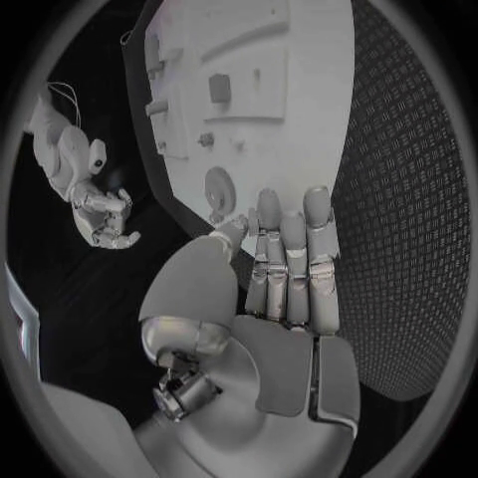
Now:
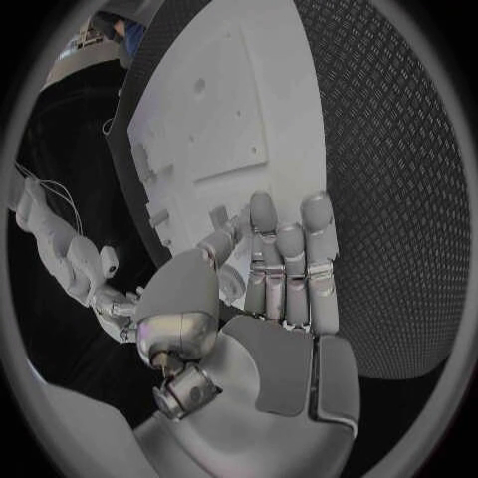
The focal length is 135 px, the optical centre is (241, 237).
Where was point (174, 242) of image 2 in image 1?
[169, 145]
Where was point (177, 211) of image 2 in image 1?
[178, 102]
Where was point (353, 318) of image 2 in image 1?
[362, 284]
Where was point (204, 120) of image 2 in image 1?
out of view
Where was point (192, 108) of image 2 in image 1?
out of view
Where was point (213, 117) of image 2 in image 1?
out of view
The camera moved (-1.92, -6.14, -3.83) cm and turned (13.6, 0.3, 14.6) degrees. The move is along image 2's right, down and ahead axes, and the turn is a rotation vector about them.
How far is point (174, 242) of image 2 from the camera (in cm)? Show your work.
In image 1: (169, 145)
Lens distortion: too large to triangulate
Depth ≈ 28.5 cm
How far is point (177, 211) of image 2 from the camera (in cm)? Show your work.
In image 1: (178, 102)
Lens distortion: too large to triangulate
Depth ≈ 22.6 cm
